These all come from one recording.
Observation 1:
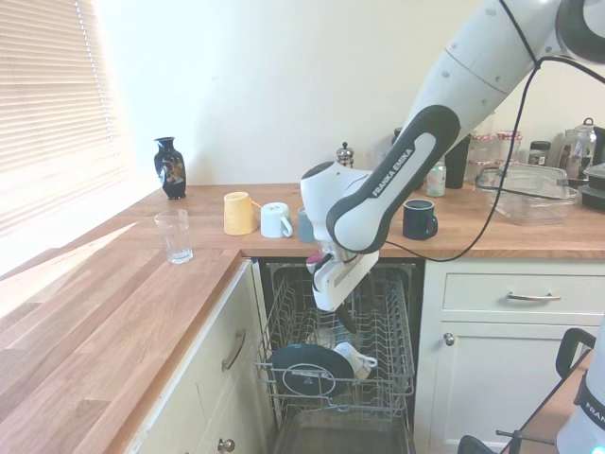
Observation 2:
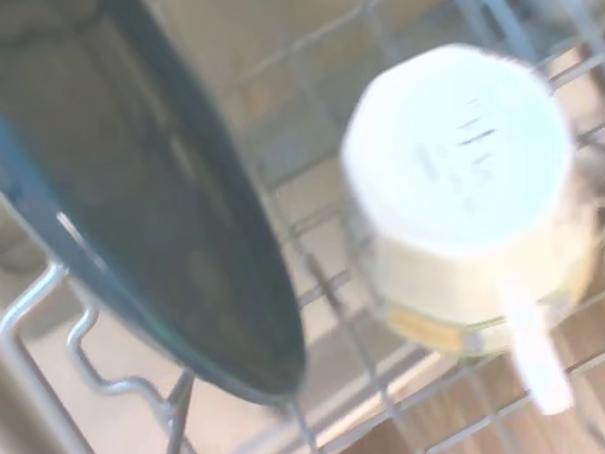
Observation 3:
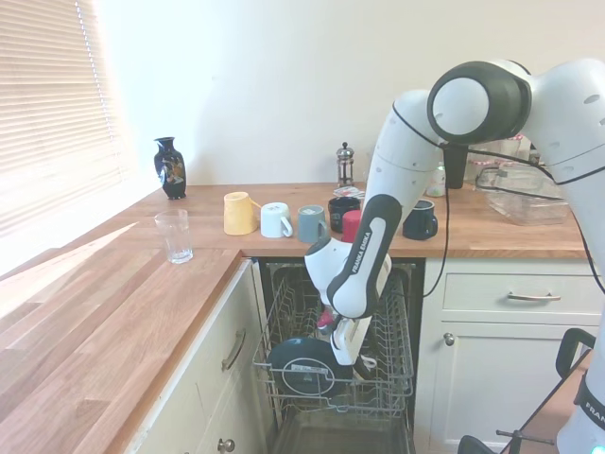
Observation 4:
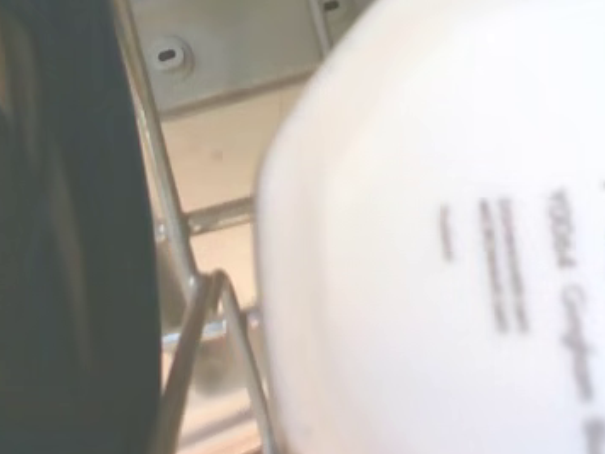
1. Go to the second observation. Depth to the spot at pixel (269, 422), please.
Roughly 23.5 inches.
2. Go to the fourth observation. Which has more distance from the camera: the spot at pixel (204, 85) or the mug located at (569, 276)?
I'd go with the spot at pixel (204, 85).
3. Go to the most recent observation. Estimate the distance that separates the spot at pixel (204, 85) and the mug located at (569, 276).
Approximately 5.7 inches.
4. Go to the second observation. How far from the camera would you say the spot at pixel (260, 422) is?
Roughly 23.5 inches.
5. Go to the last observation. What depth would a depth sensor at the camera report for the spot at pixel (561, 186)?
Maybe 3.5 inches.
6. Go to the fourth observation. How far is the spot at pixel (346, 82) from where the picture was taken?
Its depth is about 3.8 inches.
